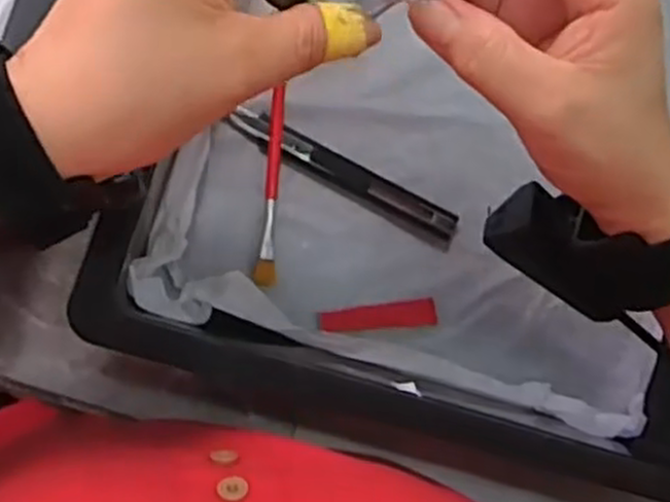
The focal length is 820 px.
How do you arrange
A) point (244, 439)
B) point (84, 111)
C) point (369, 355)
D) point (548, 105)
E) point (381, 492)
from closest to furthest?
point (84, 111) < point (548, 105) < point (381, 492) < point (244, 439) < point (369, 355)

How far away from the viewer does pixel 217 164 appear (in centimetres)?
43.1

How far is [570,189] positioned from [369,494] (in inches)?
5.43

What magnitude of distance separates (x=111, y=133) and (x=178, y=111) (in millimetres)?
20

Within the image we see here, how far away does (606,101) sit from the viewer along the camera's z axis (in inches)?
10.40

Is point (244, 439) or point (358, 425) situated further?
point (358, 425)

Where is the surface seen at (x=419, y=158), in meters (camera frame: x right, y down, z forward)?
(0.046, -0.050, 0.441)

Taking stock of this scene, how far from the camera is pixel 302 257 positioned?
0.44 meters

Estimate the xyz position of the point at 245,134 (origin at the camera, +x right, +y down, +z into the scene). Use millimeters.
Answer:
(-47, -62, 433)

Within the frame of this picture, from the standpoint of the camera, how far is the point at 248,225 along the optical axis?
432mm

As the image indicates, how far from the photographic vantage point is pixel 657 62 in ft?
0.88

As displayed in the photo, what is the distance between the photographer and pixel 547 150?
0.888 feet

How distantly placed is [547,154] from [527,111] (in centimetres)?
1.7

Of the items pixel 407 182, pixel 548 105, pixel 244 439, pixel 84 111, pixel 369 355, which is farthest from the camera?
pixel 407 182

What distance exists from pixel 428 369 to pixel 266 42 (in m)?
0.21

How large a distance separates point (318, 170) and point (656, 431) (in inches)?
8.67

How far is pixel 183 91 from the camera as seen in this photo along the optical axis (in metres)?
0.24

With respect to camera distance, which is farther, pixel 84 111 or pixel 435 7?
pixel 435 7

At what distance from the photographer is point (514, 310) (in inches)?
17.60

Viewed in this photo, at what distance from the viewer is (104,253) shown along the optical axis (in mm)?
341

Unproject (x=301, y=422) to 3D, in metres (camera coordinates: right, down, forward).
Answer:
(-0.018, 0.092, 0.442)

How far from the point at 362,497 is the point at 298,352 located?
0.09 meters

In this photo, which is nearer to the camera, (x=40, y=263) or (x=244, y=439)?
(x=244, y=439)
